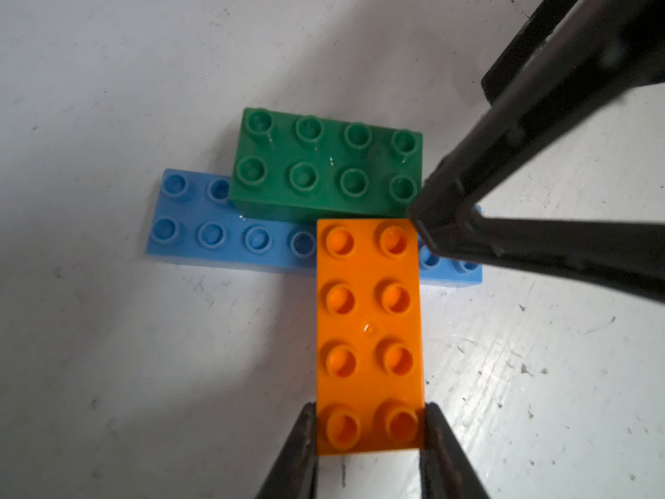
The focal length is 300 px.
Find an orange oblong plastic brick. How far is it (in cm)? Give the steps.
Pixel: (370, 409)
Edge pixels: (317, 337), (420, 335)
Apparent size = √((420 - 317)² + (337 - 335)²) = 103 px
Real size ≈ 3.1 cm
Depth = focal length × real size / apparent size = 300 × 3.1 / 103 = 9.0 cm
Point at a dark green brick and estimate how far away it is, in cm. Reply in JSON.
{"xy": [316, 169], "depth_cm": 10.1}
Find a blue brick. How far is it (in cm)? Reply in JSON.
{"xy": [200, 232], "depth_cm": 10.6}
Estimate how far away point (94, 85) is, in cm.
13.7
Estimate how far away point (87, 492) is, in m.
0.10
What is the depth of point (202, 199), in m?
0.11
